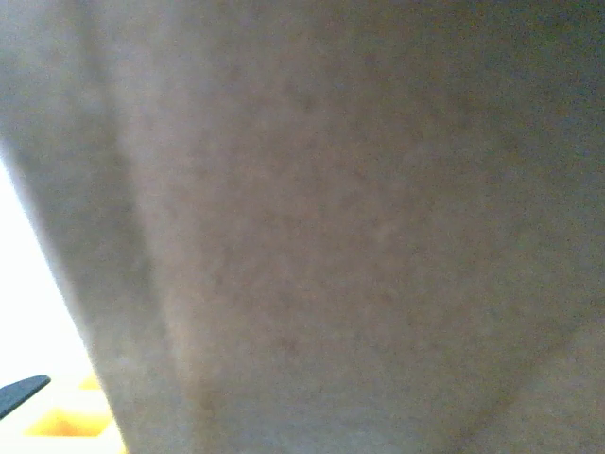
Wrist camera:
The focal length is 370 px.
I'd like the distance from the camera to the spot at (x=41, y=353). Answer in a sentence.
Seen from the camera, the spot at (x=41, y=353) lies at a depth of 0.571 m.
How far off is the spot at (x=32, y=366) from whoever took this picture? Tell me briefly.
The camera depth at the spot at (x=32, y=366) is 0.574 m.
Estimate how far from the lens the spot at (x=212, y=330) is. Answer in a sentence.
The image puts the spot at (x=212, y=330) at a depth of 0.016 m.
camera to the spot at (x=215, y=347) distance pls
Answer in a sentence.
The spot at (x=215, y=347) appears at a camera distance of 0.016 m.
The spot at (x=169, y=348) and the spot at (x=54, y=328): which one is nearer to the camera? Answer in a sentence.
Comparing how far the spot at (x=169, y=348) and the spot at (x=54, y=328) are from the camera, the nearer is the spot at (x=169, y=348).
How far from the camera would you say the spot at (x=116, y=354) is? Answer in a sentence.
From the viewpoint of this photo, the spot at (x=116, y=354) is 0.017 m away.
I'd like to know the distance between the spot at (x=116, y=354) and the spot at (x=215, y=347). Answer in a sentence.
The straight-line distance between the spot at (x=116, y=354) and the spot at (x=215, y=347) is 0.005 m.
